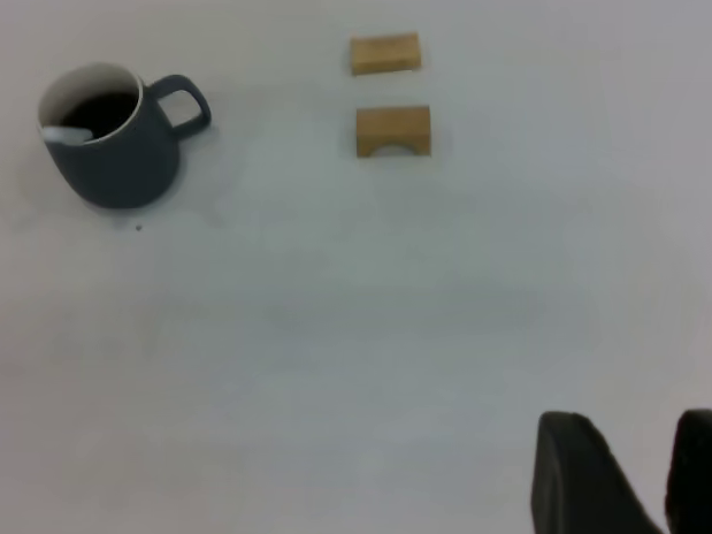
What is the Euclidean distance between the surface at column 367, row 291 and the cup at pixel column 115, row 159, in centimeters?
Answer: 21.0 cm
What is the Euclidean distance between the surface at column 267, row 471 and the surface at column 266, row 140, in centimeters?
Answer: 27.4 cm
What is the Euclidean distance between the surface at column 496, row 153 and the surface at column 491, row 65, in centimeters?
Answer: 9.5 cm
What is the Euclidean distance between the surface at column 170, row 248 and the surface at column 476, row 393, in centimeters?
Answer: 25.8 cm
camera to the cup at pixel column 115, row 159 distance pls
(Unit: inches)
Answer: 20.4 in
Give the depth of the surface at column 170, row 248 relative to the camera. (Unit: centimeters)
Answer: 54.7 cm
